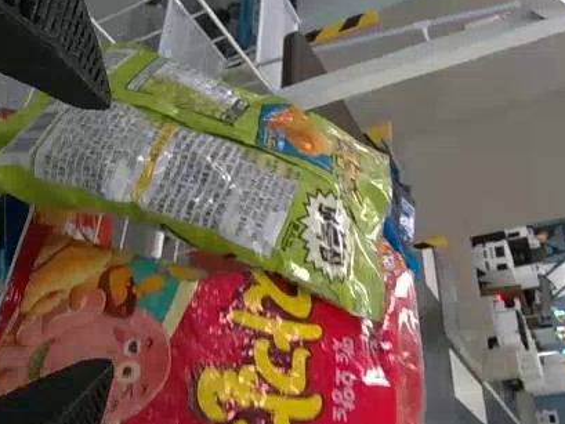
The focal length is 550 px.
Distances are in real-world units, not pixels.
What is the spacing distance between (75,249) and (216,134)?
0.096 meters

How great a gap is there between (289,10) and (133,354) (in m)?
2.067

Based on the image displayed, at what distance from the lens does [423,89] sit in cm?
172.0

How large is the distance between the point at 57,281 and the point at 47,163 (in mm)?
58

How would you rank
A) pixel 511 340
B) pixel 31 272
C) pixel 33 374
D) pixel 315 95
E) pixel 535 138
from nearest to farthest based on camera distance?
pixel 33 374 < pixel 31 272 < pixel 315 95 < pixel 535 138 < pixel 511 340

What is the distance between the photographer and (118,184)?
0.900 ft

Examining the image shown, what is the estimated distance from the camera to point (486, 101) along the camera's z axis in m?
1.696

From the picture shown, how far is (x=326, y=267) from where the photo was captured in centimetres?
26.8

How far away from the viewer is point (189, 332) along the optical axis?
24.4cm

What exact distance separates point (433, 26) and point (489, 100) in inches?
11.43

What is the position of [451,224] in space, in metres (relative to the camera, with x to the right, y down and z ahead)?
(0.701, 0.052, 2.223)

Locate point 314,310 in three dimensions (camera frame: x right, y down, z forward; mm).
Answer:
(16, 48, 264)

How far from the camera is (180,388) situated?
228mm

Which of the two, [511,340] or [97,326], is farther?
[511,340]

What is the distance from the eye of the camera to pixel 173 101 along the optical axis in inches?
12.33

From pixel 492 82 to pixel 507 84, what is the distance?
1.85 inches

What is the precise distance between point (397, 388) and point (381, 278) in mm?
59

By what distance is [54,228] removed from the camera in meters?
0.326

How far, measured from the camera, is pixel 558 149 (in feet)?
5.855

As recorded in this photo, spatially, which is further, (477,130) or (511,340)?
(511,340)

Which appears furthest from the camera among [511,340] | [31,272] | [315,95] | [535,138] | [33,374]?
[511,340]

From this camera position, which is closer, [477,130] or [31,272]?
[31,272]

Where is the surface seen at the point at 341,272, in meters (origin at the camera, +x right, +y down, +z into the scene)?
(0.030, 0.030, 0.269)
